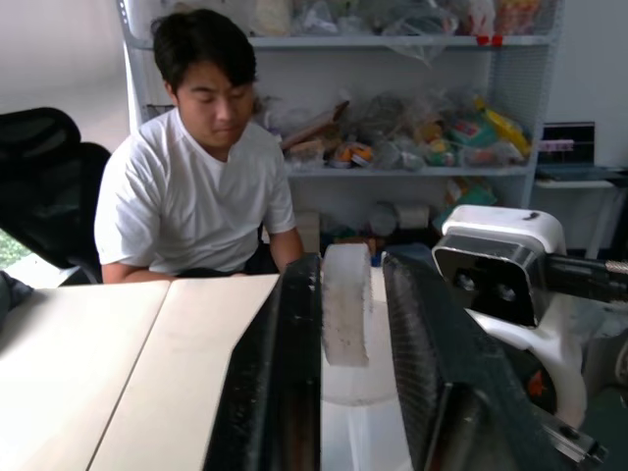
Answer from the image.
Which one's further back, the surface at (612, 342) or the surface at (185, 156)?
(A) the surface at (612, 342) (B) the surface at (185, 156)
B
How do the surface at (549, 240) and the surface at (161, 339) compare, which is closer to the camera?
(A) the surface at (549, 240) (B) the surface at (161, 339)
A
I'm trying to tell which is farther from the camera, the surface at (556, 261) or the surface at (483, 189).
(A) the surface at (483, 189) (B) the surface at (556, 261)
A
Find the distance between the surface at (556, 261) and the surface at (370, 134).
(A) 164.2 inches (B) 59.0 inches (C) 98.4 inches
B
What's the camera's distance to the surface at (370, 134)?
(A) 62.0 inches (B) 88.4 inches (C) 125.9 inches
A
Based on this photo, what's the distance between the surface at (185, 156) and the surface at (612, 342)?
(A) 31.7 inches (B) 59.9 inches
A
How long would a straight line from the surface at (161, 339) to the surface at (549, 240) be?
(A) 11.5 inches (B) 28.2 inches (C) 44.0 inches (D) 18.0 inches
D
